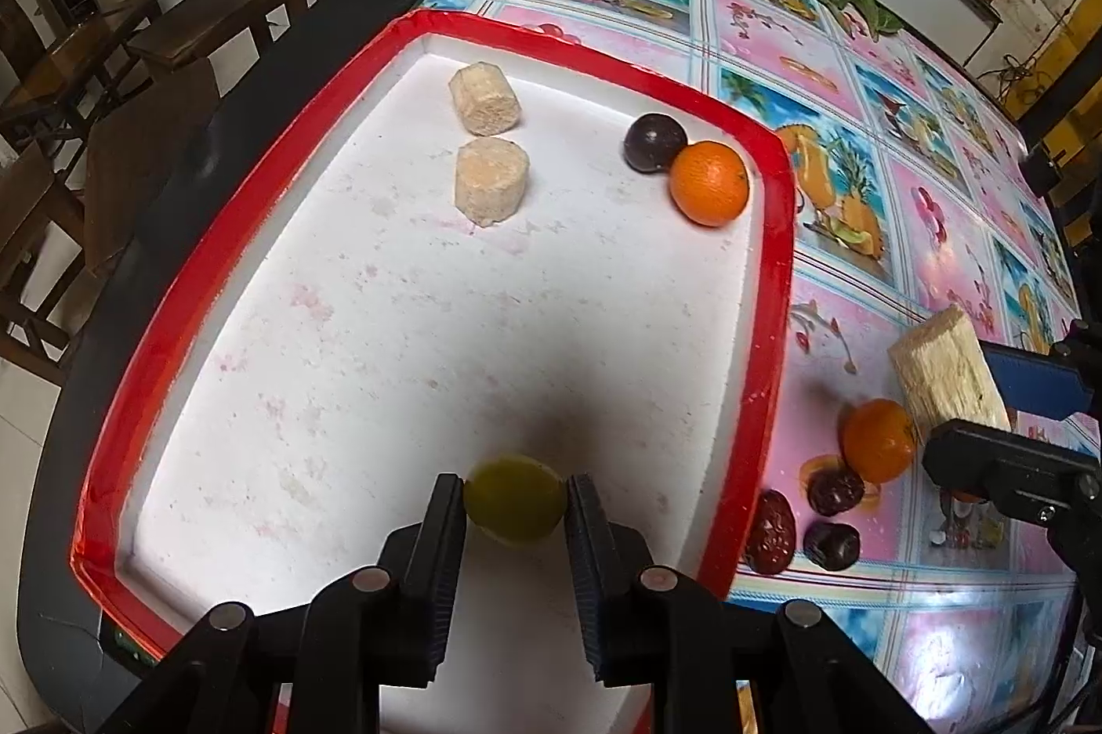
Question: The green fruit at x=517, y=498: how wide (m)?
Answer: 0.024 metres

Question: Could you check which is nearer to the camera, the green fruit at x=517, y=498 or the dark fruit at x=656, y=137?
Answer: The green fruit is in front.

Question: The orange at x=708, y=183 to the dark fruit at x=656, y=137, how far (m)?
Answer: Estimated: 0.032 metres.

